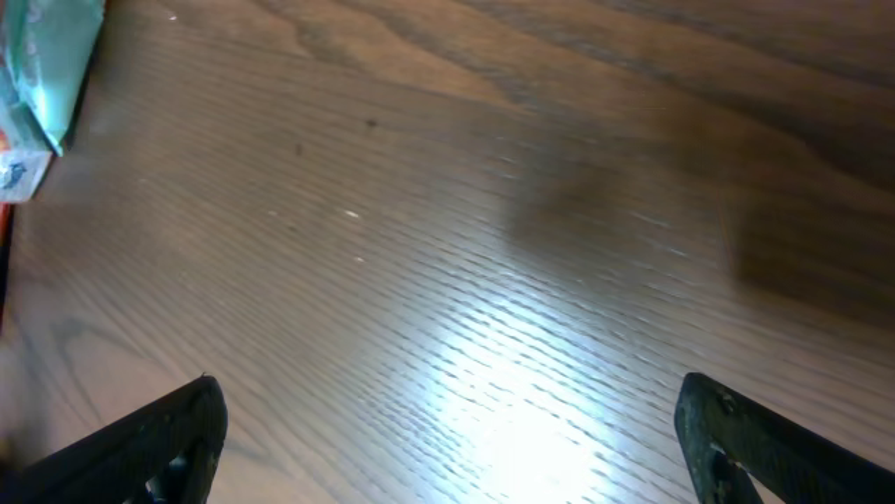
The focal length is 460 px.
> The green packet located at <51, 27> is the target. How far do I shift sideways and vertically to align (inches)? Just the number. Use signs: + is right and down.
-8.2, -3.1
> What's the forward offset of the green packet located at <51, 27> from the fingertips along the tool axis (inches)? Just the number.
7.5
